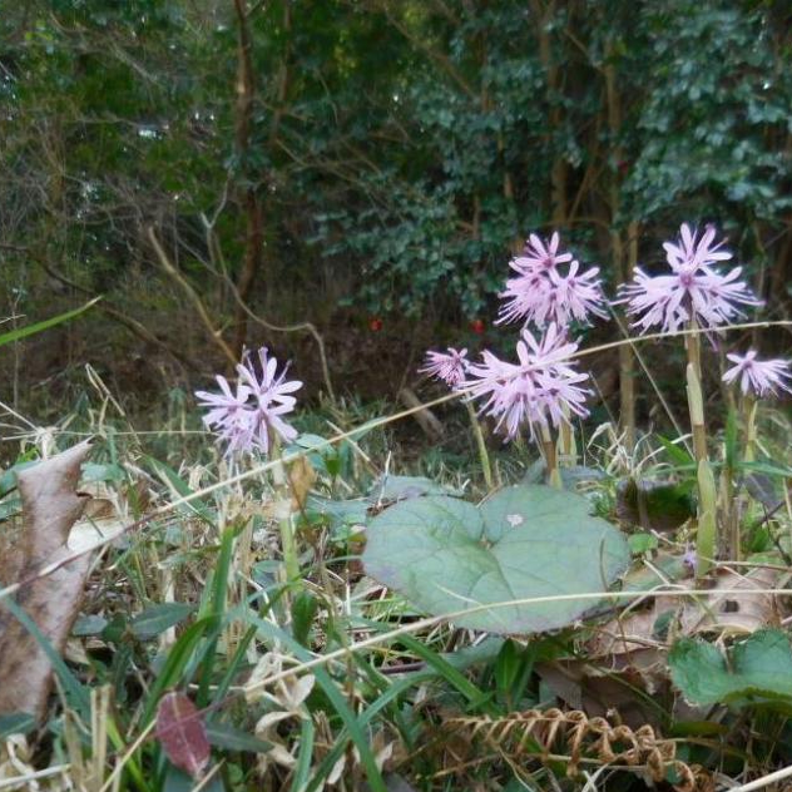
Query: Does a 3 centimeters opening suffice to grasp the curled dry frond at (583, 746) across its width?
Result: Yes.
